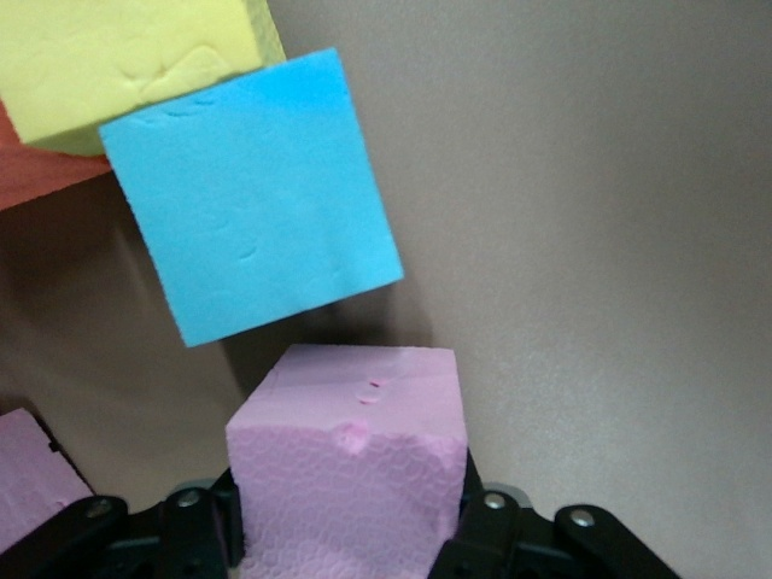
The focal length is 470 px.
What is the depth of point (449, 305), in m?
0.181
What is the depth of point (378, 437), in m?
0.113
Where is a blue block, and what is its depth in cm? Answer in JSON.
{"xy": [245, 175], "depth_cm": 11.4}
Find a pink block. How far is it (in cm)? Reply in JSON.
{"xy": [346, 445], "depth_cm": 11.4}
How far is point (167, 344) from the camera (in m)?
0.180
